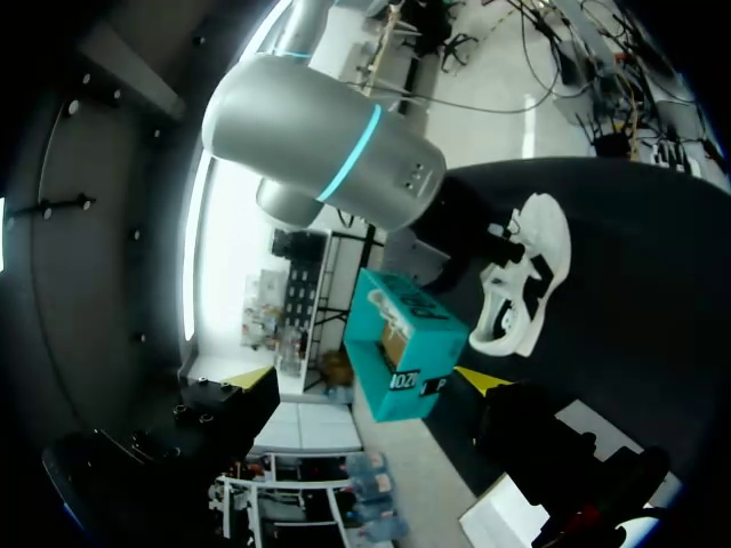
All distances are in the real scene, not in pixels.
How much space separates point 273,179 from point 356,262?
10.715ft

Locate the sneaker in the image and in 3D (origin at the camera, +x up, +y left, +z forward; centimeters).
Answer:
(525, 281), at (-0.1, -24.1, 30.9)

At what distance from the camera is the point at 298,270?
2.83m

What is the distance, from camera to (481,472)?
34.7 centimetres

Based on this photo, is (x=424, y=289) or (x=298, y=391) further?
(x=298, y=391)

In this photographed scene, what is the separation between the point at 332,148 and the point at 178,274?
121.21 inches

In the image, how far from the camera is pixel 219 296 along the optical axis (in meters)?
3.04

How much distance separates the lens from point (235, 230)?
9.272ft

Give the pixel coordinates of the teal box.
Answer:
(401, 343)

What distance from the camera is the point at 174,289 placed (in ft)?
8.24

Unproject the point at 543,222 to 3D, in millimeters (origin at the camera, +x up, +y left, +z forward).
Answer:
(95, -284, 306)

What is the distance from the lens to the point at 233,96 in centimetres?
10.2

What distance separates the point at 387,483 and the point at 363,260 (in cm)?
285.5

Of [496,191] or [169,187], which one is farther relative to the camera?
[169,187]

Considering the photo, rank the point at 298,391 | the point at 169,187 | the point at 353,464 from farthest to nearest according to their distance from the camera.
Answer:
the point at 298,391 > the point at 169,187 > the point at 353,464

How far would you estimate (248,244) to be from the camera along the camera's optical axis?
2931 millimetres

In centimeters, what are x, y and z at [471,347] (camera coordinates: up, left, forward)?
(-15.0, -23.3, 49.1)

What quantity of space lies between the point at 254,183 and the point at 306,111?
3160 millimetres

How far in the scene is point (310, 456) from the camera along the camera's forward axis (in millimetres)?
2283
